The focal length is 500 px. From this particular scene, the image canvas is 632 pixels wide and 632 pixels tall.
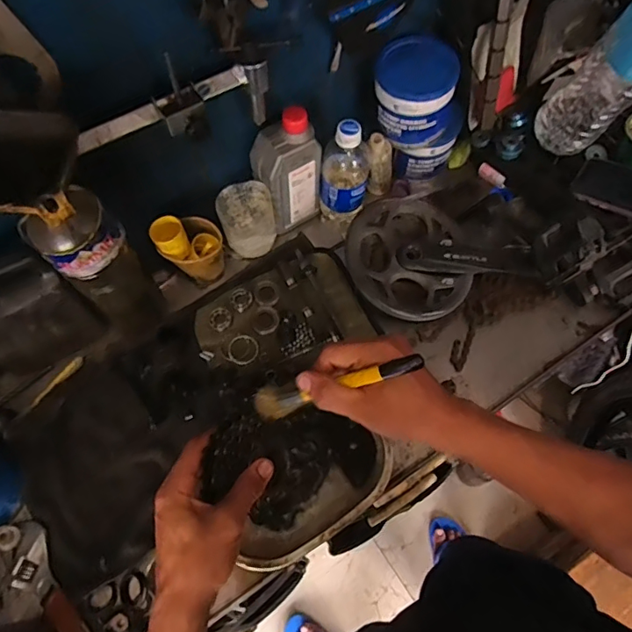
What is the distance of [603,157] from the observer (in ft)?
2.308

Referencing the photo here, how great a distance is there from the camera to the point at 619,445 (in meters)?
1.186

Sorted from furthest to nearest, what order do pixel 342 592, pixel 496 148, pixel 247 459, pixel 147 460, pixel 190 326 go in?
pixel 342 592 → pixel 496 148 → pixel 190 326 → pixel 147 460 → pixel 247 459

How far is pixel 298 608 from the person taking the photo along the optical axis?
4.139 feet

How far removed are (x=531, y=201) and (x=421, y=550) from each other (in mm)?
974

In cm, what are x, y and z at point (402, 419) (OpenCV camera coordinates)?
(7.1, 8.5, 41.0)

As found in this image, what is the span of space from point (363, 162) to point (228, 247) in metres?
0.219

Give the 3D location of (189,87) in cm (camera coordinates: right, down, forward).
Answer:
(-12.7, -22.9, 50.0)

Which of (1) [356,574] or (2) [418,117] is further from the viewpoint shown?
(1) [356,574]

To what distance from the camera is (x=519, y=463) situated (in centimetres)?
39.2

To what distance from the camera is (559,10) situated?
0.718 m

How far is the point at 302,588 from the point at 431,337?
93.9cm

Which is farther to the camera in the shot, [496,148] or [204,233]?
[496,148]

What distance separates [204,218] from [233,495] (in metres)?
0.351

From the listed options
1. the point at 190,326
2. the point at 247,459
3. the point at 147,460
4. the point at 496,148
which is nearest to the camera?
the point at 247,459

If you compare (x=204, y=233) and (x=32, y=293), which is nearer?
(x=32, y=293)

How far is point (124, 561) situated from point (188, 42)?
541 mm

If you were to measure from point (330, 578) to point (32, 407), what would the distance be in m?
0.967

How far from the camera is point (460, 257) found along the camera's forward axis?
0.664 m

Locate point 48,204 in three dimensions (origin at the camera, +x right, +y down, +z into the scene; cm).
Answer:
(-20.4, -8.5, 38.1)

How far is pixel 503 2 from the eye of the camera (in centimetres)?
58.6

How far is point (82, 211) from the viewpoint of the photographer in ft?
1.555

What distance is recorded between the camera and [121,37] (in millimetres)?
454
